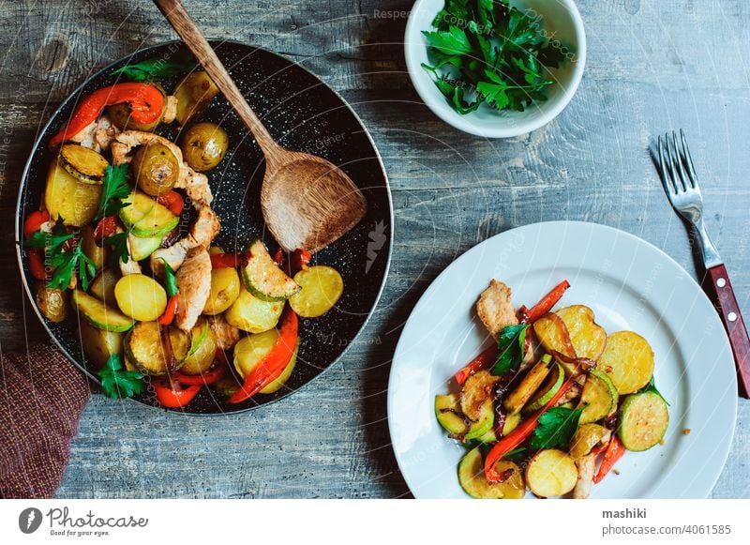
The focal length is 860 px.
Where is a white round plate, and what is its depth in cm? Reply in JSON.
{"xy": [616, 306], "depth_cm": 66.3}
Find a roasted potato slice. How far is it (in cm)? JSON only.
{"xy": [627, 361], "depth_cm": 65.3}
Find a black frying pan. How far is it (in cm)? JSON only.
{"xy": [241, 202], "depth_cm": 65.1}
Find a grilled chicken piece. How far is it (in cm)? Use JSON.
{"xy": [186, 172], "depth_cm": 62.6}
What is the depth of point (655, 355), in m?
0.663
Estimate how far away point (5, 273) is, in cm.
66.0
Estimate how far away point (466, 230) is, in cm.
66.9
